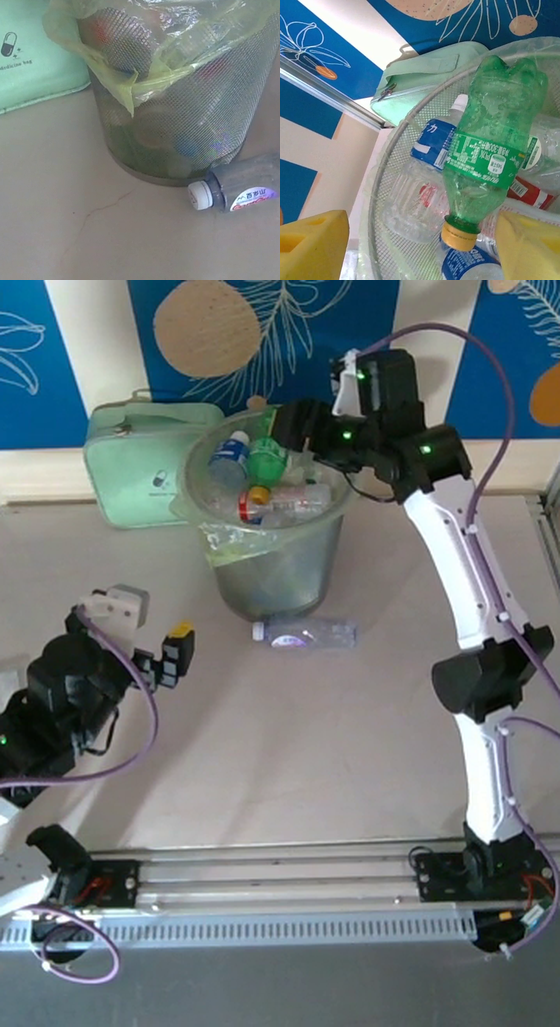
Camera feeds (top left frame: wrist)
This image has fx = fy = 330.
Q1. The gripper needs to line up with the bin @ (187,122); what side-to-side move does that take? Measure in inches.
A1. 2.8 in right

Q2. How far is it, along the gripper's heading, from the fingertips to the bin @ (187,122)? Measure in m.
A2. 0.246 m

